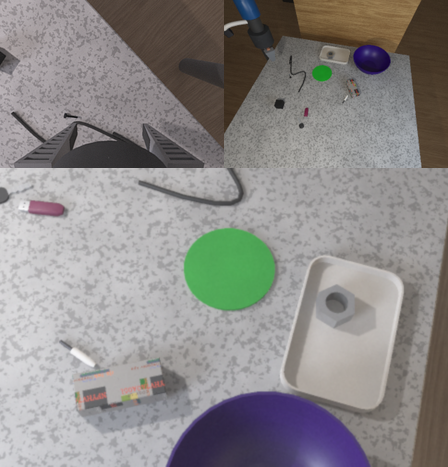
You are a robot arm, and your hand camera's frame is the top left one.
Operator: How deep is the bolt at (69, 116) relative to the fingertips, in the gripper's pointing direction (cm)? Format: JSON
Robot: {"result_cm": 10.3}
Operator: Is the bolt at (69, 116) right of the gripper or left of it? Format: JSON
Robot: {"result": "left"}
